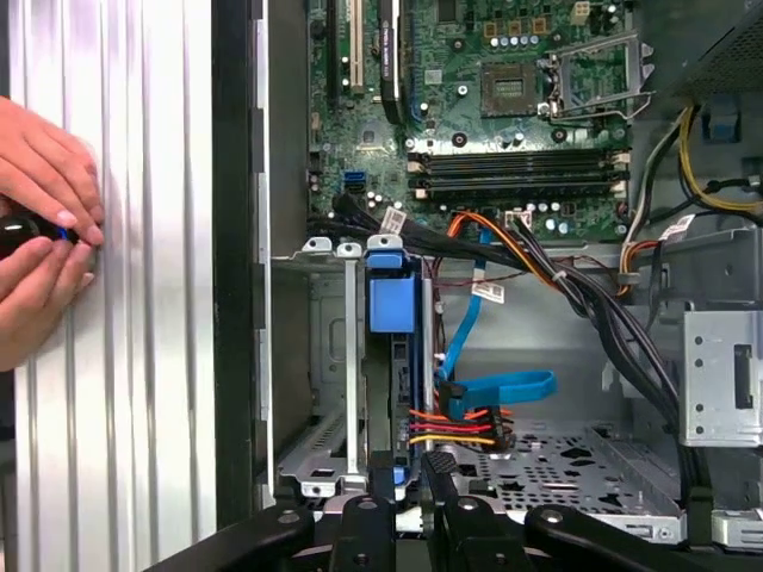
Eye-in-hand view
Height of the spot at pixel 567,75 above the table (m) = 0.025
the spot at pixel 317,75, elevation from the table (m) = 0.019
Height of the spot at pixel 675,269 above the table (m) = 0.082
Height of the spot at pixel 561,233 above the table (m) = 0.020
